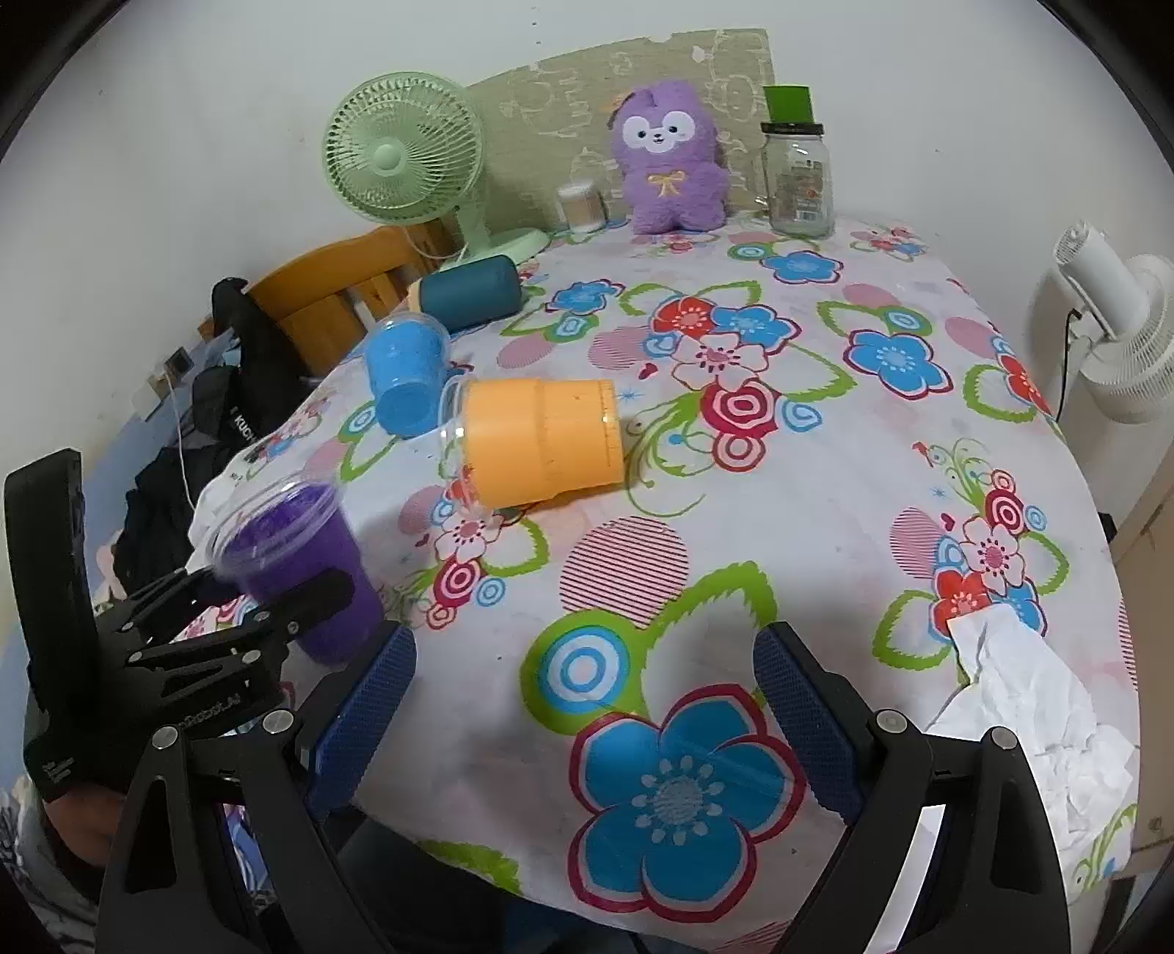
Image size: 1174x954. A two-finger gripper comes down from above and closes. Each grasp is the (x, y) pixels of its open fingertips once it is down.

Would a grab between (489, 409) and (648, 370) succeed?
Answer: No

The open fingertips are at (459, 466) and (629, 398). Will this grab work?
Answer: Yes

